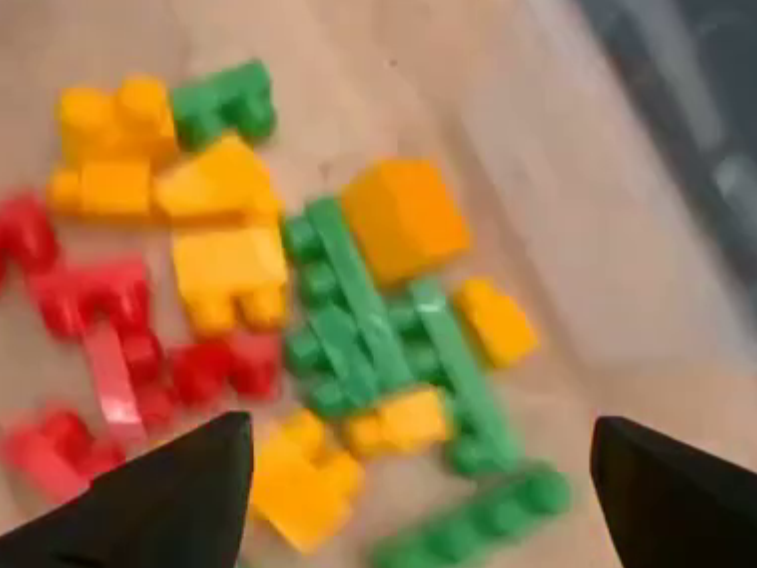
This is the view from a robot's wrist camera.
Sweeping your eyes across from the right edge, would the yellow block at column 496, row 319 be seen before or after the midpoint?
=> before
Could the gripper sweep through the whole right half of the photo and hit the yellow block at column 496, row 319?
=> yes
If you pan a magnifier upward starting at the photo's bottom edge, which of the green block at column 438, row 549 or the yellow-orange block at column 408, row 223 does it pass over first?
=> the green block
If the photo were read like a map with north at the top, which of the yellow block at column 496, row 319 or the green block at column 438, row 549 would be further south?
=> the green block
